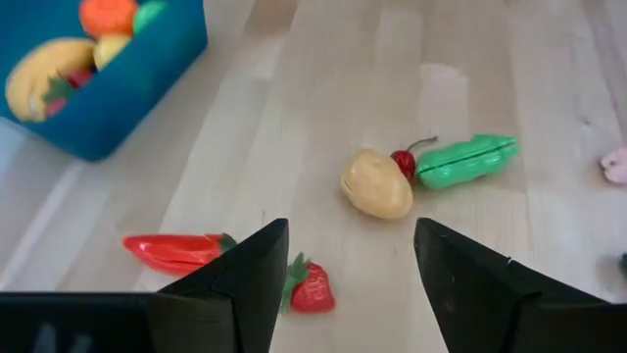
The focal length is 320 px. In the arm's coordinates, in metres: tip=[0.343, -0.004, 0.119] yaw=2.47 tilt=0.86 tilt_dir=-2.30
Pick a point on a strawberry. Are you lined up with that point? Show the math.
Strawberry: pixel (313, 288)
Spot straight below the gripper: (323, 289)
Gap right in the picture ≈ -0.006 m
Gap up in the picture ≈ -0.001 m
Picture right, in the arm's axes = (cos(yaw), sin(yaw)) = (cos(2.47), sin(2.47)) = (-0.783, 0.622)
Picture up, in the arm's axes = (-sin(yaw), cos(yaw)) = (-0.622, -0.783)
Move = gap right × picture right + gap up × picture up = -0.006 × (-0.783, 0.622) + (-0.001) × (-0.622, -0.783) = (0.005, -0.003) m
New position = tip + move = (0.343, -0.004) + (0.005, -0.003) = (0.348, -0.007) m
Distance to move = √(0.005² + (-0.003)²) = 0.006 m
Lined up (within 0.02 m)? 0.006 < 0.02, so yes
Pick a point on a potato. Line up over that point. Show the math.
Potato: pixel (377, 183)
Spot straight below the gripper: (323, 289)
Gap right in the picture ≈ 0.038 m
Gap up in the picture ≈ 0.069 m
Picture right, in the arm's axes = (cos(yaw), sin(yaw)) = (cos(2.47), sin(2.47)) = (-0.783, 0.622)
Picture up, in the arm's axes = (-sin(yaw), cos(yaw)) = (-0.622, -0.783)
Move = gap right × picture right + gap up × picture up = 0.038 × (-0.783, 0.622) + 0.069 × (-0.622, -0.783) = (-0.073, -0.030) m
New position = tip + move = (0.343, -0.004) + (-0.073, -0.030) = (0.270, -0.034) m
Distance to move = √((-0.073)² + (-0.030)²) = 0.079 m
Lined up before the move (within 0.02 m)? 0.079 ≥ 0.02, so no
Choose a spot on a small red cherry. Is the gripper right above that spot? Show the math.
Small red cherry: pixel (404, 161)
Spot straight below the gripper: (323, 289)
Gap right in the picture ≈ 0.065 m
Gap up in the picture ≈ 0.095 m
Picture right, in the arm's axes = (cos(yaw), sin(yaw)) = (cos(2.47), sin(2.47)) = (-0.783, 0.622)
Picture up, in the arm's axes = (-sin(yaw), cos(yaw)) = (-0.622, -0.783)
Move = gap right × picture right + gap up × picture up = 0.065 × (-0.783, 0.622) + 0.095 × (-0.622, -0.783) = (-0.110, -0.034) m
New position = tip + move = (0.343, -0.004) + (-0.110, -0.034) = (0.233, -0.038) m
Distance to move = √((-0.110)² + (-0.034)²) = 0.115 m
Lined up (within 0.02 m)? 0.115 ≥ 0.02, so no
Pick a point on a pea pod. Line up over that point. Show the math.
Pea pod: pixel (466, 161)
Spot straight below the gripper: (323, 289)
Gap right in the picture ≈ 0.110 m
Gap up in the picture ≈ 0.091 m
Picture right, in the arm's axes = (cos(yaw), sin(yaw)) = (cos(2.47), sin(2.47)) = (-0.783, 0.622)
Picture up, in the arm's axes = (-sin(yaw), cos(yaw)) = (-0.622, -0.783)
Move = gap right × picture right + gap up × picture up = 0.110 × (-0.783, 0.622) + 0.091 × (-0.622, -0.783) = (-0.143, -0.003) m
New position = tip + move = (0.343, -0.004) + (-0.143, -0.003) = (0.200, -0.007) m
Distance to move = √((-0.143)² + (-0.003)²) = 0.143 m
Lined up before the move (within 0.02 m)? 0.143 ≥ 0.02, so no
